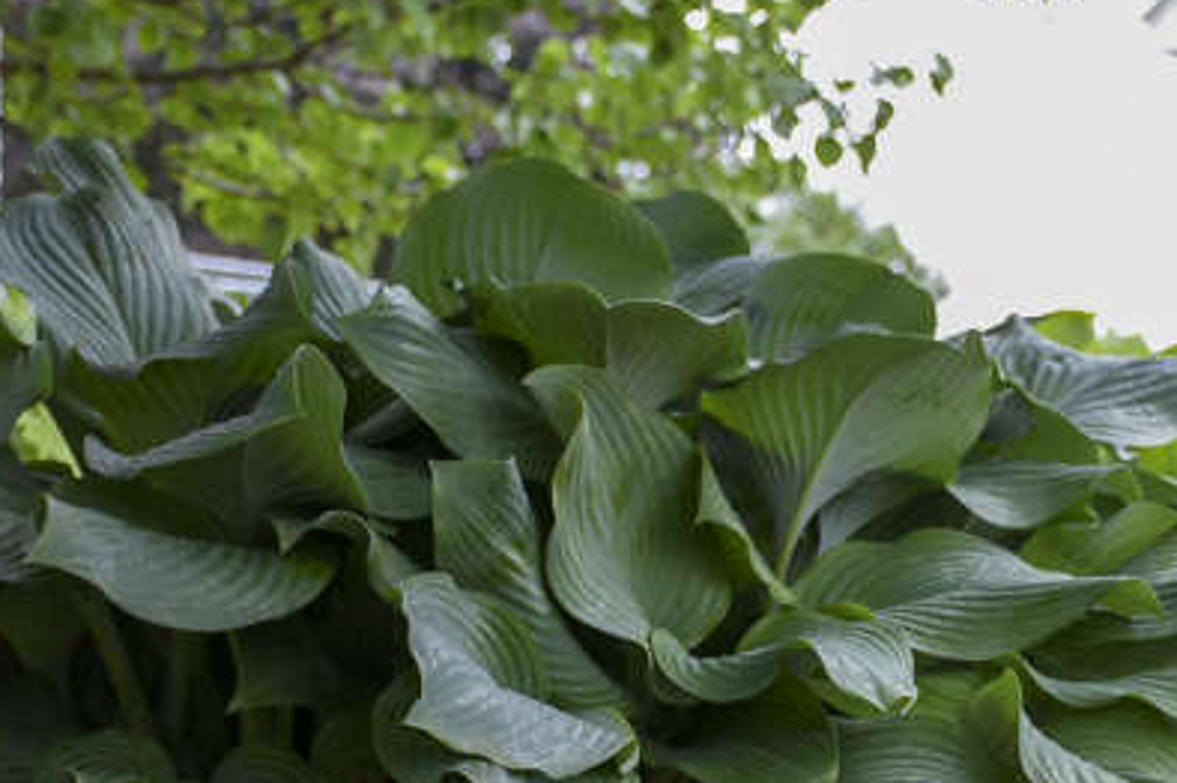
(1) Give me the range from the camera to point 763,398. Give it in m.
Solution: 2.28
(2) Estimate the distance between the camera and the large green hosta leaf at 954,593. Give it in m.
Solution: 2.32
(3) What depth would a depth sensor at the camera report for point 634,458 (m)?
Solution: 2.26
